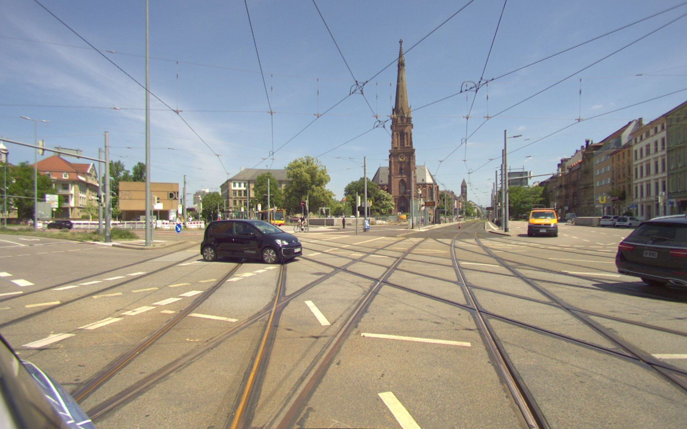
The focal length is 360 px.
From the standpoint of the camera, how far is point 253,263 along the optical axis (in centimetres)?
1138

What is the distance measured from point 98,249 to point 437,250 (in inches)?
664

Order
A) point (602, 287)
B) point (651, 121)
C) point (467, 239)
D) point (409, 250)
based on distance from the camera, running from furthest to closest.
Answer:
point (651, 121)
point (467, 239)
point (409, 250)
point (602, 287)

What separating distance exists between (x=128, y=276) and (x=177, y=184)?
5929cm

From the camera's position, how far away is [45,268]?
37.3 feet

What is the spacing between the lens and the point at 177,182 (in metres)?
63.1

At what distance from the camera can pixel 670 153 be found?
2166 inches

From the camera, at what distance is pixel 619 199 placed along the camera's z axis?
7276 cm

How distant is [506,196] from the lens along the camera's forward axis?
106ft

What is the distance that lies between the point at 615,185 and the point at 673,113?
88.6 ft

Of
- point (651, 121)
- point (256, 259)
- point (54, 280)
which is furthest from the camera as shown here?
point (651, 121)

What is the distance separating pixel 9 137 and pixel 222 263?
17640 mm

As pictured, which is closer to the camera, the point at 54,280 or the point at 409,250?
the point at 54,280

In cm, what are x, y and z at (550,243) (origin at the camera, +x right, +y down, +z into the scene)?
(1079, 152, 1815)

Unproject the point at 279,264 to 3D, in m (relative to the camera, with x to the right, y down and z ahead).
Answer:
(-1.81, 1.56, 11.11)

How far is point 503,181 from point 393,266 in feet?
108

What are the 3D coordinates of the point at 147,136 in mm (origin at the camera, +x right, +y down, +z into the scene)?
(-10066, -3939, 18864)

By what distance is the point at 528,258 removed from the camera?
1194 cm

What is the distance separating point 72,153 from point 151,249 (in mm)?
10586

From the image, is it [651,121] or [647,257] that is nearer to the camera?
[647,257]

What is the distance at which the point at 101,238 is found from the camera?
2602cm

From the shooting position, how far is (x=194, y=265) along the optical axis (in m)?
11.0

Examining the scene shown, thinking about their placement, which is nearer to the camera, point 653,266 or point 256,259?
point 653,266
